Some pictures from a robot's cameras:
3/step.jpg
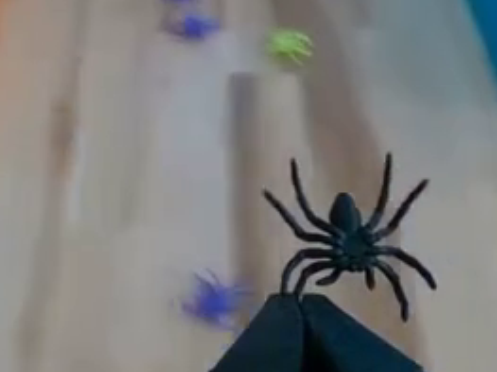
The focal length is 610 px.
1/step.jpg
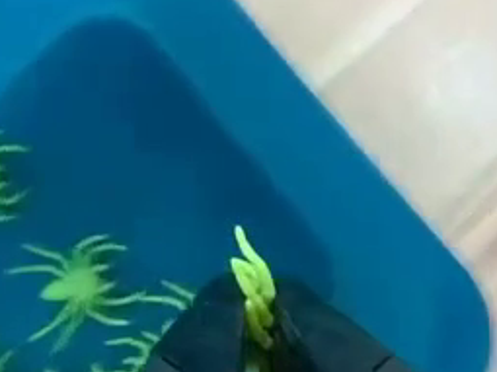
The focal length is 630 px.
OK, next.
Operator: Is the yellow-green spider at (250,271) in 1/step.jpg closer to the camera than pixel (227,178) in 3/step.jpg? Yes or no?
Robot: Yes
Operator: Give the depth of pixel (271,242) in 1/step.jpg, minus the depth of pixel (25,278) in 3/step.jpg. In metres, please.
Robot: -0.118
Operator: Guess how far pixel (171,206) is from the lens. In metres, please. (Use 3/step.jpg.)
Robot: 0.325
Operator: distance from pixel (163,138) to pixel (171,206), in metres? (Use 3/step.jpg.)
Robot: 0.048
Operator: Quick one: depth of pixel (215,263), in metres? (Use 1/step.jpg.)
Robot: 0.176
